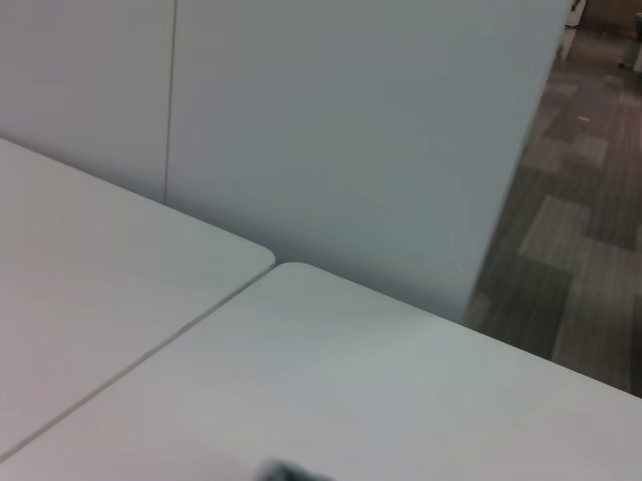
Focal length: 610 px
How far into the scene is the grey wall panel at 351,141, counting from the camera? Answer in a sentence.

Looking through the camera, the grey wall panel at 351,141 is about 643 millimetres away.

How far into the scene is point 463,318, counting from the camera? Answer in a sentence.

Looking through the camera, point 463,318 is about 666 millimetres away.

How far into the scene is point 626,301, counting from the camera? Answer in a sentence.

Looking through the camera, point 626,301 is about 2238 millimetres away.

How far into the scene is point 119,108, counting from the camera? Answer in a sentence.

Looking through the camera, point 119,108 is about 767 millimetres away.

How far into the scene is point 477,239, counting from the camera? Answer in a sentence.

Looking through the camera, point 477,239 is about 622 millimetres away.

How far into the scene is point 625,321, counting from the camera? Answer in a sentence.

Looking through the camera, point 625,321 is about 2108 millimetres away.

